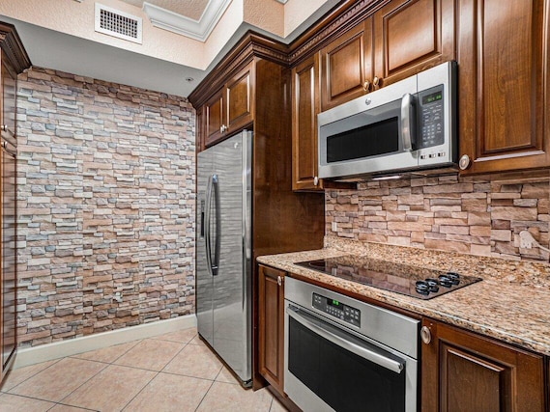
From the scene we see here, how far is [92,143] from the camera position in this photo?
253 centimetres

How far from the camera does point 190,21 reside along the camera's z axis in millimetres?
2286

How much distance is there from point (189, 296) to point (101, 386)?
1.10 m

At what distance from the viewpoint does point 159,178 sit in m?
2.85

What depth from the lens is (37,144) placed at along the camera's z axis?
7.57 ft

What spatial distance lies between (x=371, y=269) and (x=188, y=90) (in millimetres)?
2369

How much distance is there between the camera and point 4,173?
1.95 m

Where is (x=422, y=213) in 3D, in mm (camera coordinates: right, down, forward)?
(870, 45, 1754)

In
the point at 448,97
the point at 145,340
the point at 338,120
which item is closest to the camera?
the point at 448,97

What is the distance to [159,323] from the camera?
284 cm

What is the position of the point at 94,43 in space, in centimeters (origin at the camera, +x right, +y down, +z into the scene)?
(-126, -113, 199)

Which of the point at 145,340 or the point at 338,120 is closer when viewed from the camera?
the point at 338,120

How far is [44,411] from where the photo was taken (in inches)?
69.8

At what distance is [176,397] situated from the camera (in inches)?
76.3

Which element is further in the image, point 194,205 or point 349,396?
point 194,205

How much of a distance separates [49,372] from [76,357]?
227 mm

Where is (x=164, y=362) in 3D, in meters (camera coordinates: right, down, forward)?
(-0.91, 1.29, 2.37)

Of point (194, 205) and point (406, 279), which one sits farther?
point (194, 205)

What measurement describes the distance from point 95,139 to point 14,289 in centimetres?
136

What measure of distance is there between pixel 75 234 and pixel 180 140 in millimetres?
1293

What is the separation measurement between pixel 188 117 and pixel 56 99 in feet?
3.69

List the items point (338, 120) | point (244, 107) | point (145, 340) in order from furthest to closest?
point (145, 340), point (244, 107), point (338, 120)

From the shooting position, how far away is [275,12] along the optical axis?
1993mm
